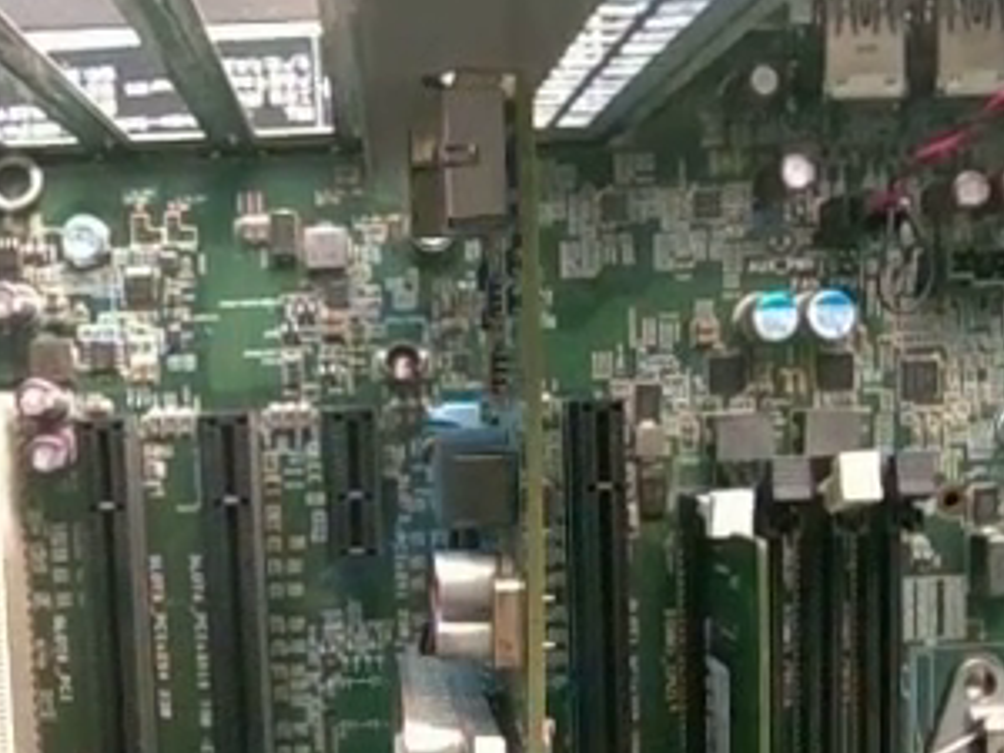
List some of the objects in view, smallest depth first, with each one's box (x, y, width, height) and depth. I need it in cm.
blue silver capacitor: [800, 288, 60, 57]; 21.8 cm
black PCIe slot: [321, 408, 61, 154]; 21.9 cm

